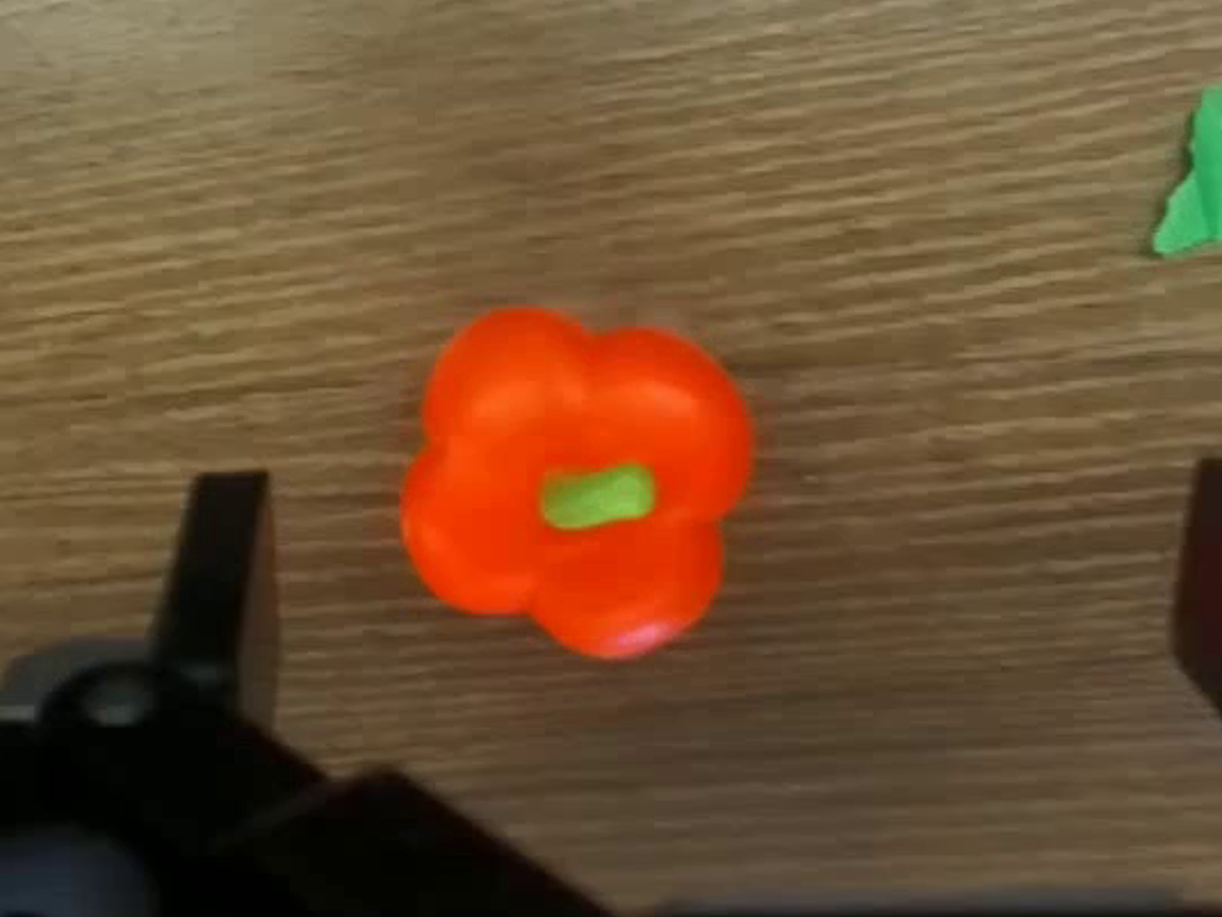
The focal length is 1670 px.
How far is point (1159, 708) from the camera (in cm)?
28.4
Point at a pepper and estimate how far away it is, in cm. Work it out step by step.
Location: (582, 466)
Edge pixels: (424, 442), (721, 516)
Size in the image = √((721 − 424)² + (516 − 442)²) = 306 px
Actual size ≈ 4.5 cm
Depth = focal length × actual size / size in the image = 1670 × 4.5 / 306 = 24.6 cm
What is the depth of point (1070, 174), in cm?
27.5
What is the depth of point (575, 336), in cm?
24.7
